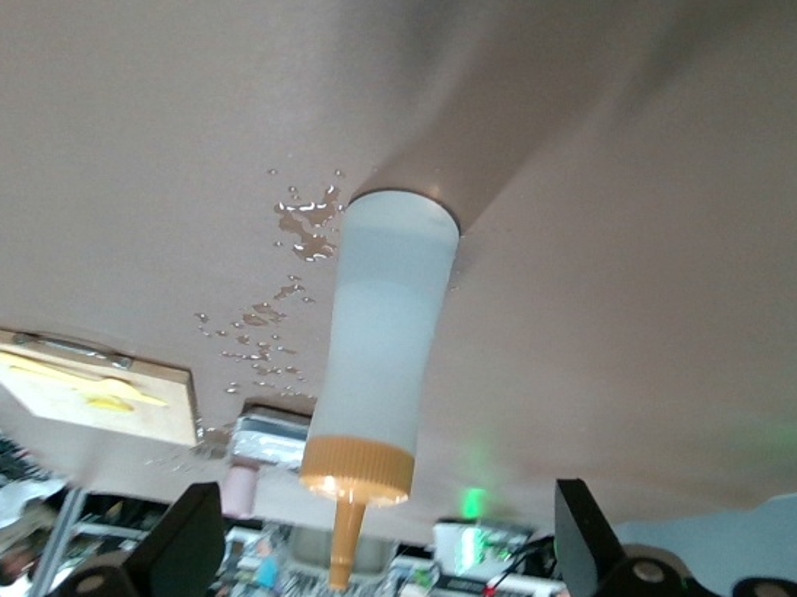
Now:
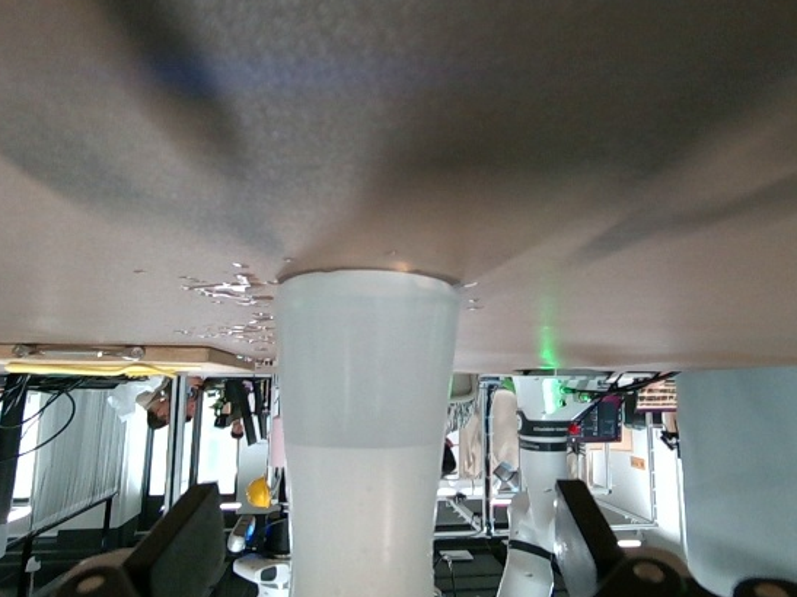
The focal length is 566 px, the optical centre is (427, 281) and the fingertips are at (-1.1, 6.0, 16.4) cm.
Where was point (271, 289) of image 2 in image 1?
[334, 222]
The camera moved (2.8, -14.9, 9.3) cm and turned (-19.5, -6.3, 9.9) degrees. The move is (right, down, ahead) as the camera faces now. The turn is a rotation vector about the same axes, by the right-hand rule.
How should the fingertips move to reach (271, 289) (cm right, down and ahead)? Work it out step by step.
Same point in image 1: (334, 222)
Lens distortion: small
Corrected for the turn = (334, 222) rotated by (19.5, 6.3, -9.9) degrees = (364, 28)
Parallax in y = 28 - 289 = -261 px
Pixels from centre = 28 - 281 = -253 px
Depth = (focal length · move down - pixels from centre · move ahead) / parallax = (566 · (-14.9) - (-253) · 9.3) / (-261) = (-8433.4 - (-2352.9)) / (-261) = -6080.5 / (-261) = 23.3 cm
Right of the camera = (x - centre x) · depth / focal length = (271 - 427) · 23.3 / 566 = -6.4 cm
Down from the camera = (y - centre y) · depth / focal length = (289 - 281) · 23.3 / 566 = 0.3 cm
From the fingertips = (right, down, depth) - fingertips = (-6.4, 0.3, 23.3) - (-1.1, 6.0, 16.4) = (-5.3, -5.7, 6.9) cm
Would the fingertips close on that exact spot? no
